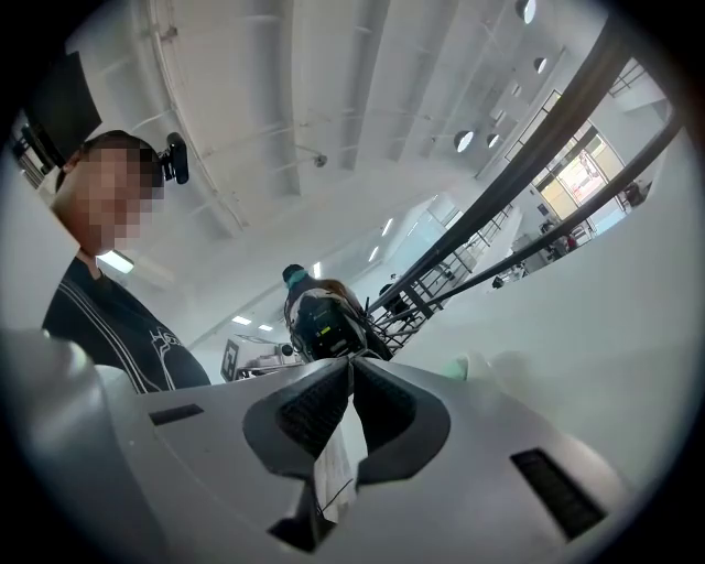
whether pixel <366, 170> is farther from the viewer than pixel <208, 250>
Reply YES or NO.
YES
Let me know the depth of pixel <313, 134>.
approx. 2.71m
camera to pixel <423, 167> distance pls
approx. 5.14m
which one is more distant pixel <315, 208> or pixel <257, 290>
pixel <315, 208>
Along the viewing direction, how far away is pixel <459, 145>?
approx. 2.87m
